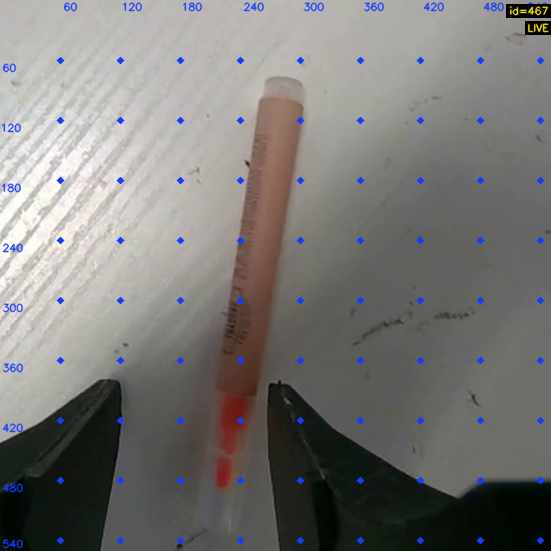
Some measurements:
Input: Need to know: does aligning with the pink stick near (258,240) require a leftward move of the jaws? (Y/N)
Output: N
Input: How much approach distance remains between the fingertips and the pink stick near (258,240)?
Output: 0.031 meters
